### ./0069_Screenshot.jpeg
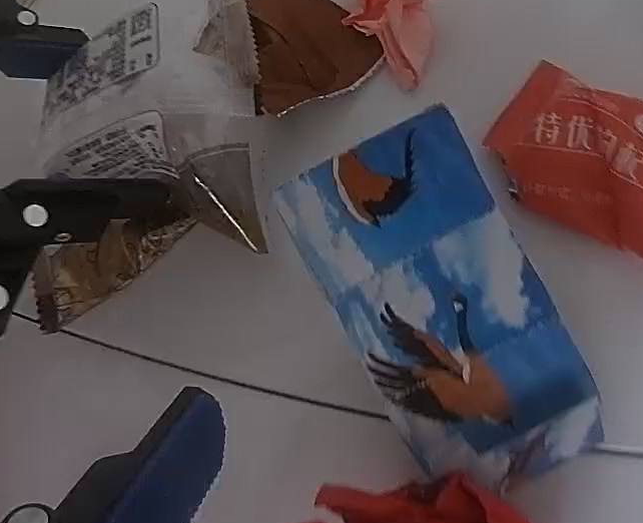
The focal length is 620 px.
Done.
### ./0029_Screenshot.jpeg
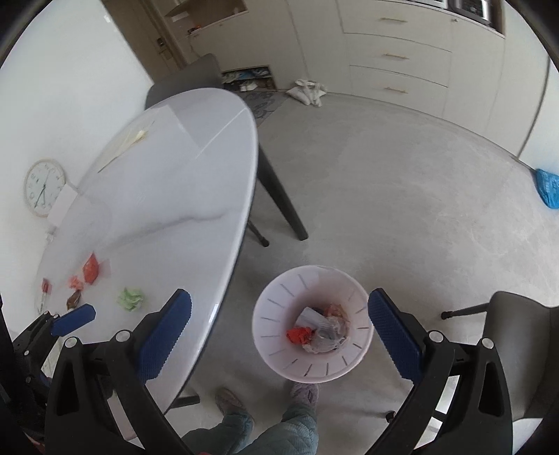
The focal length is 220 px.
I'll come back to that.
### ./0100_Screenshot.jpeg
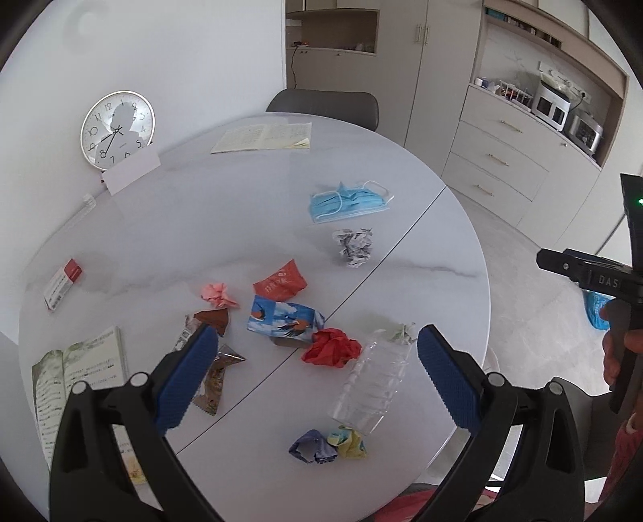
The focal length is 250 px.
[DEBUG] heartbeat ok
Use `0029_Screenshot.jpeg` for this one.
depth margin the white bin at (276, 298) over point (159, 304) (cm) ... 23.9
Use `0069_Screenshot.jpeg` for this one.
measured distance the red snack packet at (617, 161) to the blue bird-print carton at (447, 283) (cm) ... 5.6
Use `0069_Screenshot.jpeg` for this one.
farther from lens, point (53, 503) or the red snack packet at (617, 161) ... point (53, 503)
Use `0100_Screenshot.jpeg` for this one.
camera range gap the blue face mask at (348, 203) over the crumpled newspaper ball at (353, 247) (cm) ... 9.6
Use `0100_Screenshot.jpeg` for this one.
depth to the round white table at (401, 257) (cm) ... 41.5
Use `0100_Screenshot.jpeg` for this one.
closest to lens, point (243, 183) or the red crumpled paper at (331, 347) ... red crumpled paper at (331, 347)
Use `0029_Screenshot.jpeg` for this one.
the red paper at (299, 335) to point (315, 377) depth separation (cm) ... 17.2
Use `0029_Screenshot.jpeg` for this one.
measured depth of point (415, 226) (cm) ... 93.2
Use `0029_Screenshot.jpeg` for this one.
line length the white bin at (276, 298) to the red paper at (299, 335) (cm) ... 14.5
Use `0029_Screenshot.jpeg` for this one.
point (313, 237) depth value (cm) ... 106.5
